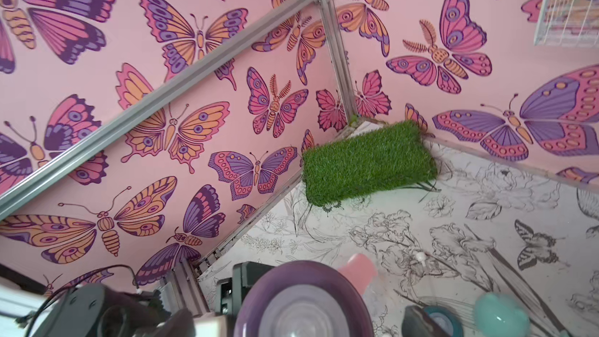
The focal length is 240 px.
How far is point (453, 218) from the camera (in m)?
0.519
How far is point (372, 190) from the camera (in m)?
0.622
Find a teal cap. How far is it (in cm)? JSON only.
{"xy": [501, 318], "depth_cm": 35.6}
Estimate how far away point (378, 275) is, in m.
0.503
